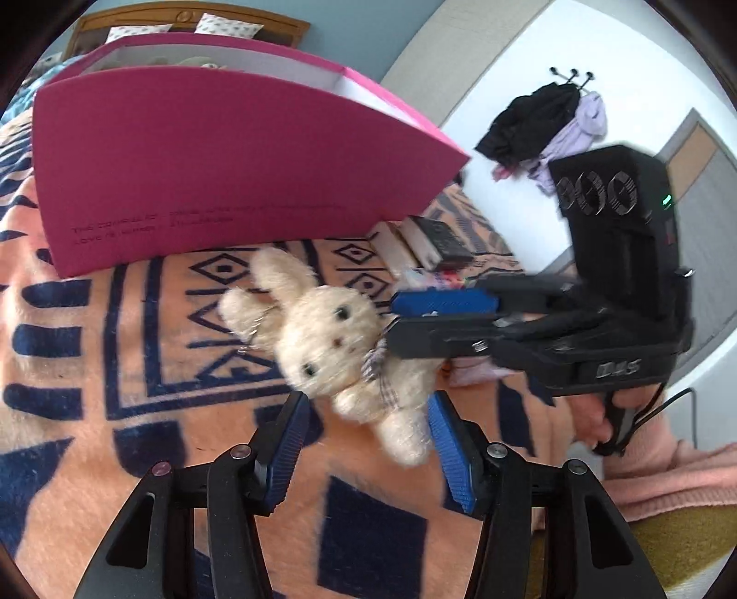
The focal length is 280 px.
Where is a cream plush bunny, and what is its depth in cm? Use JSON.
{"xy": [321, 333], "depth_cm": 11.1}
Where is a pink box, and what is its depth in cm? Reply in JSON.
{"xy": [280, 144], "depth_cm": 11.5}
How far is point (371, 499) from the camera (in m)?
0.12
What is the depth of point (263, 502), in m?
0.06
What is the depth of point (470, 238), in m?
0.38
